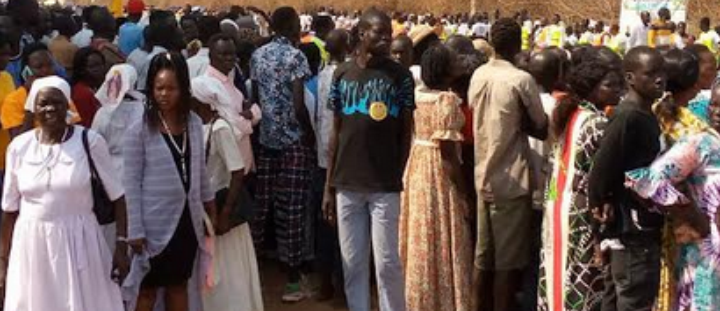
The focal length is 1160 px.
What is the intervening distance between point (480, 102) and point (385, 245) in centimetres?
100

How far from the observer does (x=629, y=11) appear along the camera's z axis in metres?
24.2

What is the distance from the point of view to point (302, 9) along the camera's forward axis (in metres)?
56.8

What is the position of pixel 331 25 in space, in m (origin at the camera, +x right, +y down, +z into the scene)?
(-0.27, -1.22, 10.90)

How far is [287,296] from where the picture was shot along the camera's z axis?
26.2ft

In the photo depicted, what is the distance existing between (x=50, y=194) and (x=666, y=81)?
2.77 m

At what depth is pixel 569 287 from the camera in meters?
5.96

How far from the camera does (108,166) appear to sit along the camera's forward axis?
5.16 metres

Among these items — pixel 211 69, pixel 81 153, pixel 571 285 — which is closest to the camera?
pixel 81 153

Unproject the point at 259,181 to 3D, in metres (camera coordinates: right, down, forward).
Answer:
(-0.72, 0.19, 8.30)

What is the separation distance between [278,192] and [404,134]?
205 centimetres

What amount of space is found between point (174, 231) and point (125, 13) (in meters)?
8.79

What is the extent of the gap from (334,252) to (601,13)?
34.5m

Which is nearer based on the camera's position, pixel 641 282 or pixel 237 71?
pixel 641 282

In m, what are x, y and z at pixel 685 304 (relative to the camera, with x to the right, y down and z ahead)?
(1.44, 0.66, 5.20)

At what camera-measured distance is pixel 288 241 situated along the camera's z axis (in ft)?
26.0

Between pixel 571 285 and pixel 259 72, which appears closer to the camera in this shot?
pixel 571 285

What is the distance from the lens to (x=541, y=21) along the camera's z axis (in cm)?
3479

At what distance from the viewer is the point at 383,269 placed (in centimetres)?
602

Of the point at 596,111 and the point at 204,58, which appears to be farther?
the point at 204,58

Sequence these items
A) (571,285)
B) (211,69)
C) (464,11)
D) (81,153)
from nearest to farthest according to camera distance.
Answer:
(81,153) → (571,285) → (211,69) → (464,11)

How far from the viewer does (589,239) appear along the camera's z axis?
19.2ft

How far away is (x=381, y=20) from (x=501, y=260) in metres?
1.52
